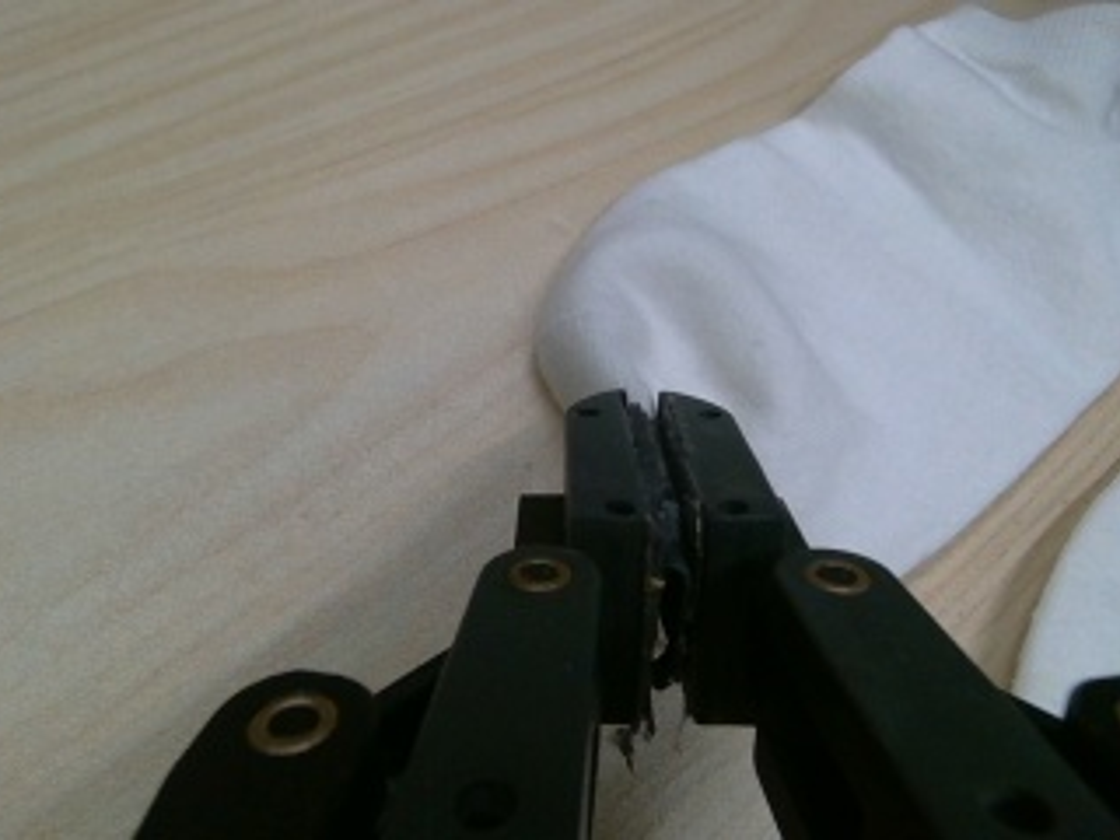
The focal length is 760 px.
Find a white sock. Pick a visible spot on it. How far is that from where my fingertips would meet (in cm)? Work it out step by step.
Where the fingertips would meet: pixel (642, 470), depth ≈ 11.4 cm
White sock: pixel (894, 274), depth ≈ 13.7 cm
Forward = object depth − fingertip depth = 13.7 − 11.4 = 2.3 cm
Right of the fingertips ≈ 4.8 cm
Down from the fingertips ≈ -3.4 cm
Straight-line distance = √(forward² + right² + down²) = √(2.3² + 4.8² + (-3.4)²) = 6.3 cm
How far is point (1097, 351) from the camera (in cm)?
14.1
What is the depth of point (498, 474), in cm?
11.6
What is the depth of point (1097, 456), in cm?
13.7
